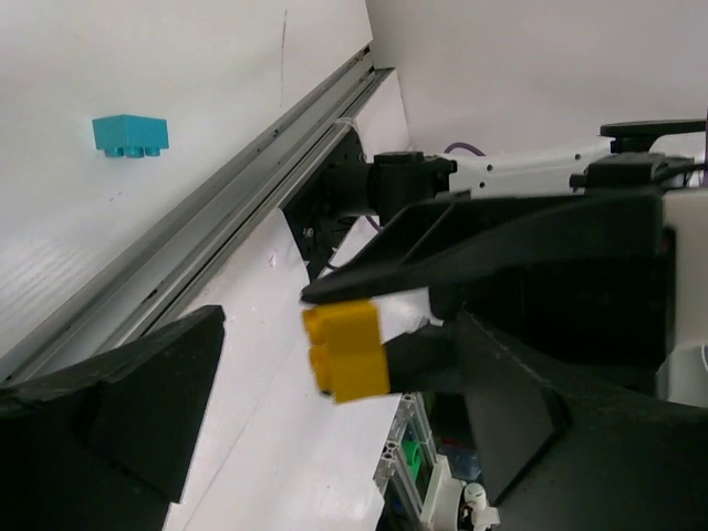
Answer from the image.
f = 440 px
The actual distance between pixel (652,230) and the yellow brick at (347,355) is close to 10.6 cm.
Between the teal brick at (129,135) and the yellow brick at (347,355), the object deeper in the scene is the teal brick.
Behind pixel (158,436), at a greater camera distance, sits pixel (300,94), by 37.8 cm.
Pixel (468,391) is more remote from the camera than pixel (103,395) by 5.0 cm.
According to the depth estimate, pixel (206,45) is 35.4 cm from the camera.
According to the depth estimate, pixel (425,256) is 16.7 cm from the camera.
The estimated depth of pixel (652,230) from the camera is 13.6 cm.
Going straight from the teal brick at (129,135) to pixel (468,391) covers 24.9 cm.
